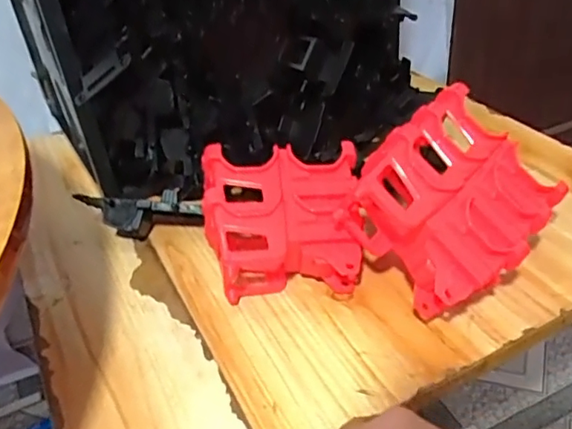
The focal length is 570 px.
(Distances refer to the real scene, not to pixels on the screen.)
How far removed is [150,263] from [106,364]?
13.0 centimetres

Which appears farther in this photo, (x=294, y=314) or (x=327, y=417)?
(x=294, y=314)

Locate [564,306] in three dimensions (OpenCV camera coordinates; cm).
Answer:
(24.8, 8.2, 50.5)

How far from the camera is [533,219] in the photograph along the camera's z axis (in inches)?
19.85

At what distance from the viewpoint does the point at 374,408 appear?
0.44 meters

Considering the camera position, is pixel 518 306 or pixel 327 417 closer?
pixel 327 417

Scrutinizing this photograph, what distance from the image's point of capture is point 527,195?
523 millimetres

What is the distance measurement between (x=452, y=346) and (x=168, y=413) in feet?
0.79

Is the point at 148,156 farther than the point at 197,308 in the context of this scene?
Yes

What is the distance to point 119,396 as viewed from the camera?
46.2cm

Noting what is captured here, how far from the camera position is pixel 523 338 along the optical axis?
484 millimetres

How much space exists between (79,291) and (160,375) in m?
0.15

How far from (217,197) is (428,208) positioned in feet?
0.63

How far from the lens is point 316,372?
0.47 m

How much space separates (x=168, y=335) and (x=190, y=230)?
5.97 inches

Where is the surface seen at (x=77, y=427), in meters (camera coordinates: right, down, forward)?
(-0.163, 0.166, 0.443)

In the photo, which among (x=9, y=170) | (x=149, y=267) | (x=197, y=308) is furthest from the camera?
(x=149, y=267)

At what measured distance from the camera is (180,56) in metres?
0.64

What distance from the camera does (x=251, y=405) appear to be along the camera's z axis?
447 mm

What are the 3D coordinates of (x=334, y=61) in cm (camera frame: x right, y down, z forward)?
(5.6, -17.8, 65.7)

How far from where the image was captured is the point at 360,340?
1.610 ft

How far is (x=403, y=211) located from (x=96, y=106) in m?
0.35

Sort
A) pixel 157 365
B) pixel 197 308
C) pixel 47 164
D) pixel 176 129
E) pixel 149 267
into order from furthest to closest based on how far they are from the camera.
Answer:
1. pixel 47 164
2. pixel 176 129
3. pixel 149 267
4. pixel 197 308
5. pixel 157 365
